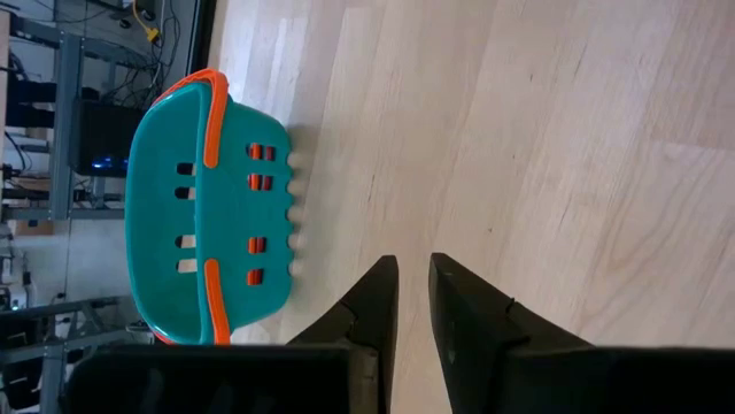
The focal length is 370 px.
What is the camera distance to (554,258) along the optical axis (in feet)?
0.69

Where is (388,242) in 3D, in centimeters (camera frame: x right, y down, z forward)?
(1.4, 2.4, 28.5)

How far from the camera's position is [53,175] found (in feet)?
8.07

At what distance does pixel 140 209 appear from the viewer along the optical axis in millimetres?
372

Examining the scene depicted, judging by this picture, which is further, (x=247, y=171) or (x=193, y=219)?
(x=193, y=219)

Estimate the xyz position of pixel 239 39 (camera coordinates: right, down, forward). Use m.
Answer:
(-0.152, -0.198, 0.428)

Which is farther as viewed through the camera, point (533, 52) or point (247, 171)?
point (247, 171)

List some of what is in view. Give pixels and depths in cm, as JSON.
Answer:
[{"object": "basket", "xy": [213, 207], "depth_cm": 27.0}]

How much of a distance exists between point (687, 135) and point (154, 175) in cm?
42.4

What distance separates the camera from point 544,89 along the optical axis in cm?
21.2

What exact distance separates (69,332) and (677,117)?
4.12 m

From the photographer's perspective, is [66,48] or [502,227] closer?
[502,227]

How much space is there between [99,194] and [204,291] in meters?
3.27

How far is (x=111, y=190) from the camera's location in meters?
2.98

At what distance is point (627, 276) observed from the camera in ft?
0.61

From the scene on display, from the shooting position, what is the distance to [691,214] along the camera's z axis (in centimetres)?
17.0

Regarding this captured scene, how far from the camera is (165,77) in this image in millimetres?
2692

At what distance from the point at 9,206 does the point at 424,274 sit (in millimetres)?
3148
